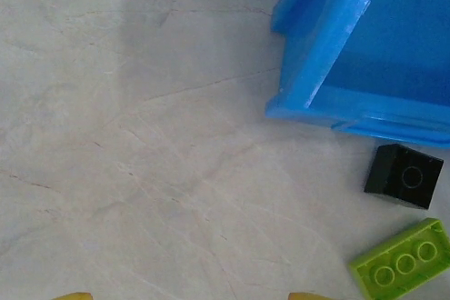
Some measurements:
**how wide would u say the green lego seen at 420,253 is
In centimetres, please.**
Approximately 3.4cm

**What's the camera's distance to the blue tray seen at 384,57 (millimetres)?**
Approximately 233mm

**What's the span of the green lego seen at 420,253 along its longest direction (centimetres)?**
Approximately 6.5cm

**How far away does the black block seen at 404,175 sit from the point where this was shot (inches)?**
Approximately 8.4in

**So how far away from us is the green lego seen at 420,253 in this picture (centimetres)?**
Approximately 23.0cm

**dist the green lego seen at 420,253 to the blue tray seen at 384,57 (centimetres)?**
Approximately 13.0cm

